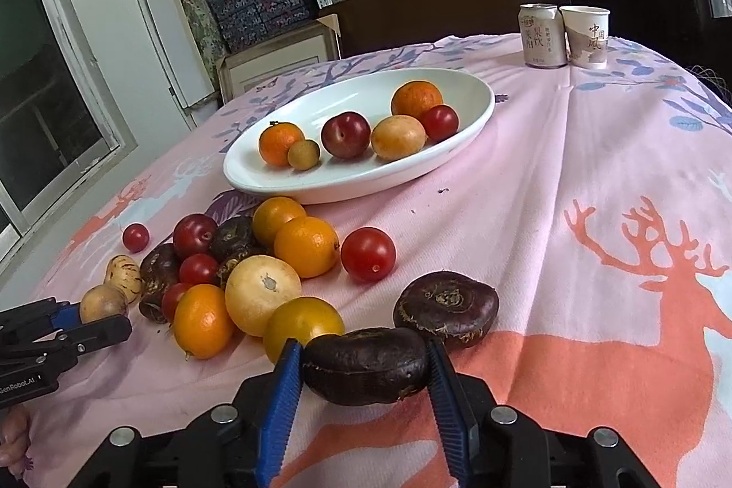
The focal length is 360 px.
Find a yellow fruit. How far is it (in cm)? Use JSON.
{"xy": [301, 319], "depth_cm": 14.5}
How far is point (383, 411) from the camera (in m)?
0.133
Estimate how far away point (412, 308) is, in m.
0.135
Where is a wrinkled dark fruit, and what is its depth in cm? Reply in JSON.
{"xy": [368, 365], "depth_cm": 10.6}
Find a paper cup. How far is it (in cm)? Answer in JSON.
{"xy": [585, 23], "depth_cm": 31.2}
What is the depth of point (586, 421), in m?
0.102
